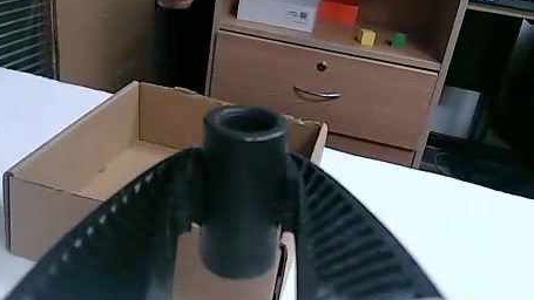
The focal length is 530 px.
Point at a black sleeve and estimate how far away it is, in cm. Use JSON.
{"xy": [243, 210], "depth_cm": 12.4}
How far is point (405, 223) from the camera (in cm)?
36.1
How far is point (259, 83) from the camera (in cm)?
125.9
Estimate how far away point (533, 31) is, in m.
1.712
